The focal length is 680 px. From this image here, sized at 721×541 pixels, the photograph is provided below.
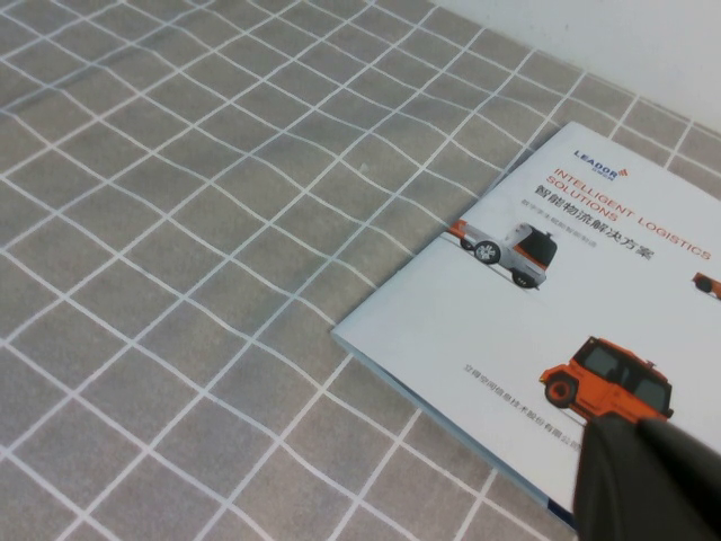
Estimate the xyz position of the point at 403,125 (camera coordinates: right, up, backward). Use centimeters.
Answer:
(3.5, 12.2, -52.1)

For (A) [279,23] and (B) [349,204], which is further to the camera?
(A) [279,23]

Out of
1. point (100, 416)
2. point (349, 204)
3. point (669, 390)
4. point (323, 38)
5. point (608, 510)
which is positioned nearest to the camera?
point (608, 510)

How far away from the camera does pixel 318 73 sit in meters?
0.548

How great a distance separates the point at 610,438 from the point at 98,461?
0.280 meters

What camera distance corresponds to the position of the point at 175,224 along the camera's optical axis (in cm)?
42.3

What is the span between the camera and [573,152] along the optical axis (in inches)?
20.65

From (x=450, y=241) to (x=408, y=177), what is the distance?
0.069m

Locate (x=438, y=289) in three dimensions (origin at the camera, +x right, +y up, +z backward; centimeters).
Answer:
(4.9, -0.2, -41.8)

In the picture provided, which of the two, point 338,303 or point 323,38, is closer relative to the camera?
point 338,303

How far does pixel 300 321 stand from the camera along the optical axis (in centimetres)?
39.2

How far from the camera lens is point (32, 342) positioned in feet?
1.179

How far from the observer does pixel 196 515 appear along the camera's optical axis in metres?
0.317

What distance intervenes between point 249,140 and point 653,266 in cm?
28.9

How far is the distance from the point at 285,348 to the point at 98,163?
0.183m

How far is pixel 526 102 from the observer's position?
566 mm

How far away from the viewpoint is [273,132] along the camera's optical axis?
49.3 cm

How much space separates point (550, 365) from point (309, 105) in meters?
0.268

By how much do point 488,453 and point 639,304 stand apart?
0.497 ft

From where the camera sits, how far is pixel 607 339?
0.410 meters

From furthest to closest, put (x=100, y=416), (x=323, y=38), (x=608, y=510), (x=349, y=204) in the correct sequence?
(x=323, y=38) → (x=349, y=204) → (x=100, y=416) → (x=608, y=510)

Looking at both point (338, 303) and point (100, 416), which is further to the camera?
point (338, 303)

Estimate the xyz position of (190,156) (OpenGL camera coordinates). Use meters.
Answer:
(-0.113, 0.087, -0.463)
